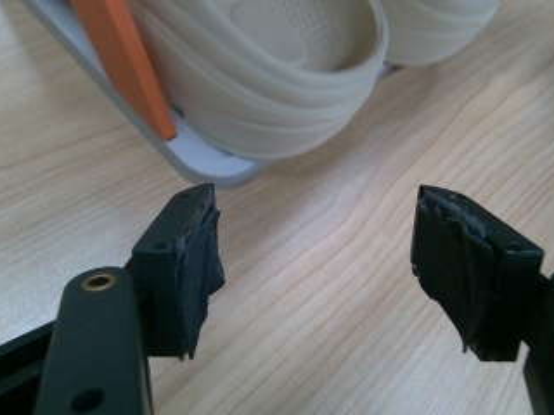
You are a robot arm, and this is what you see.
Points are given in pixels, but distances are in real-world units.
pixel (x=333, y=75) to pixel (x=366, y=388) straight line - 12 cm.
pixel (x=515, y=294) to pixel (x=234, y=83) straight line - 11 cm.
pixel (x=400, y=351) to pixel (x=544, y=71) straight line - 26 cm.
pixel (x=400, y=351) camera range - 16 cm.
